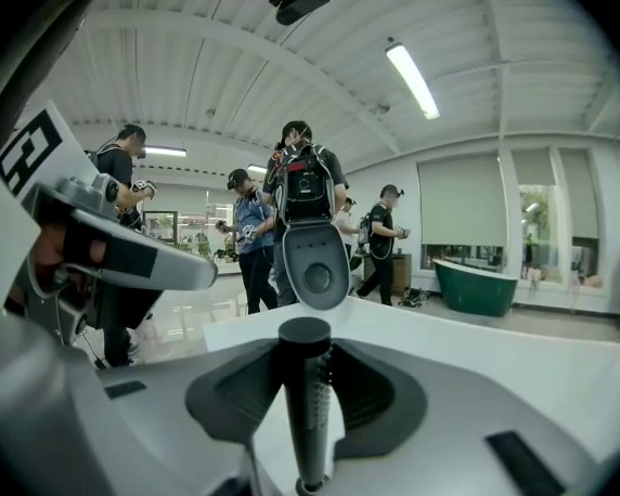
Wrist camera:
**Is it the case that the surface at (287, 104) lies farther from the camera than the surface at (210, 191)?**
nope

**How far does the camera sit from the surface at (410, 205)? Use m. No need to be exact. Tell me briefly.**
The surface at (410, 205) is at a depth of 2.9m.

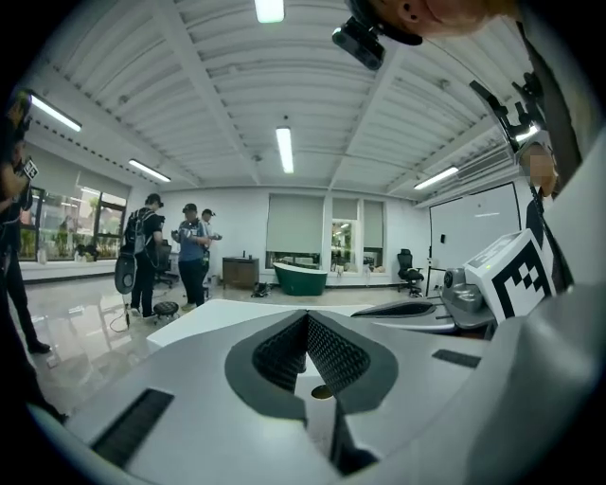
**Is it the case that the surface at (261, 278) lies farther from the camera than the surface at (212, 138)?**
yep

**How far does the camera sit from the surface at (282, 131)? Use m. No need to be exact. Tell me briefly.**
The surface at (282, 131) is at a depth of 1.6m.

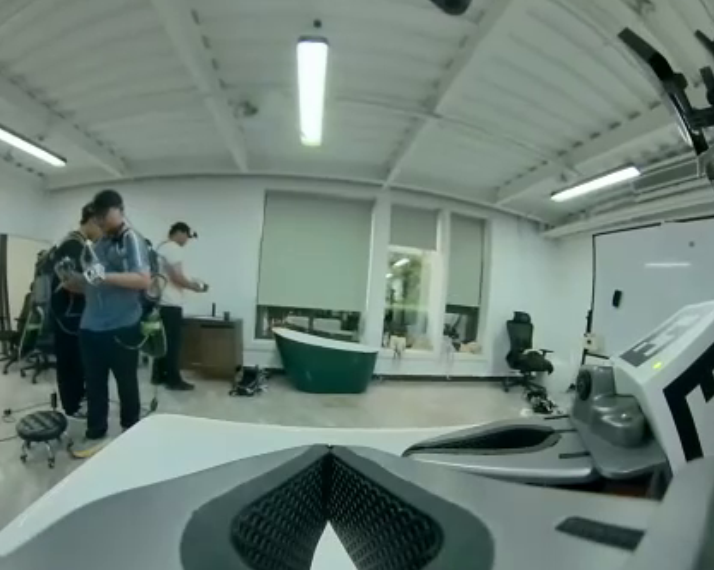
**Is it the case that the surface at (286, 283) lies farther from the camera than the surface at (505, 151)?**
yep

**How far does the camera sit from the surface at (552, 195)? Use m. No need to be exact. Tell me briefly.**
The surface at (552, 195) is at a depth of 3.0m.

